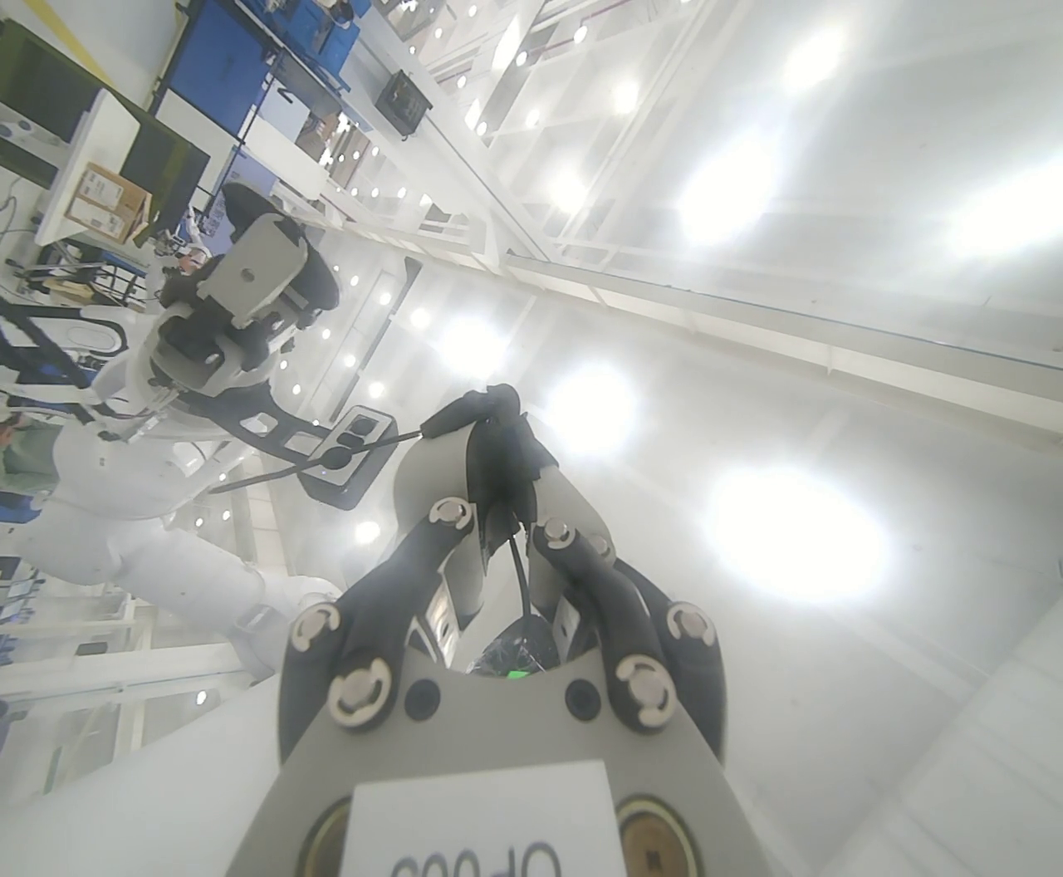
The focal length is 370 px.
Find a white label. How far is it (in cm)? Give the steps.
Location: (548, 820)
Edge pixels: (350, 818), (615, 818)
Apparent size = 615 - 350 = 265 px
Physical size: about 3.4 cm
Depth = focal length * physical size / apparent size = 370 * 3.4 / 265 = 4.7 cm
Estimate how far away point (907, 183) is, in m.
3.558
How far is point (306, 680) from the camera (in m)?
0.063
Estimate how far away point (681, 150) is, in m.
5.065
